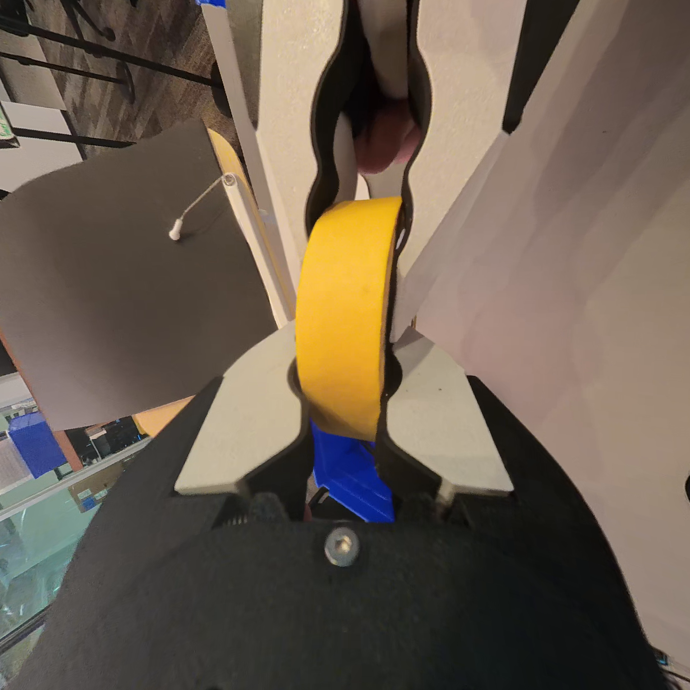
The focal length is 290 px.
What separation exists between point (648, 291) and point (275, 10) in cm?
34.0

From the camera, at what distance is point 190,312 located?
0.345 metres

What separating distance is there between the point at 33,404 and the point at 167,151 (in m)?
1.609

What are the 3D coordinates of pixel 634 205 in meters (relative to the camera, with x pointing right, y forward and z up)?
(0.244, 0.244, 0.118)

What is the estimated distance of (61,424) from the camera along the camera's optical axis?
1.402 ft

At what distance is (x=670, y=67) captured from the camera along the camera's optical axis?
0.209 meters

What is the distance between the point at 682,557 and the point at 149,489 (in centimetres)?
50.8

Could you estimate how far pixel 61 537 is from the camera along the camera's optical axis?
3.950 metres

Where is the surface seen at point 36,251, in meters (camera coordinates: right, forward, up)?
(-0.370, 0.347, 0.113)

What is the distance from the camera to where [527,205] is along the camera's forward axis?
29.1 centimetres

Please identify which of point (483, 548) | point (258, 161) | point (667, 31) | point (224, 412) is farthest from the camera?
point (258, 161)

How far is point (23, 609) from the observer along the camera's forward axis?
3.595 meters

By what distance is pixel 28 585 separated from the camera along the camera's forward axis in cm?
367.5

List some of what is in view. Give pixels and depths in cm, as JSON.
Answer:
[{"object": "yellow tape roll", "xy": [345, 325], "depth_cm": 7.9}]

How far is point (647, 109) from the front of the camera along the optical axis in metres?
0.222

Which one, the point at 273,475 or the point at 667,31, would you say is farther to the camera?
the point at 667,31

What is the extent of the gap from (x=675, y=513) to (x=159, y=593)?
0.467m

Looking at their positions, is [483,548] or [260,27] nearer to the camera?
[483,548]
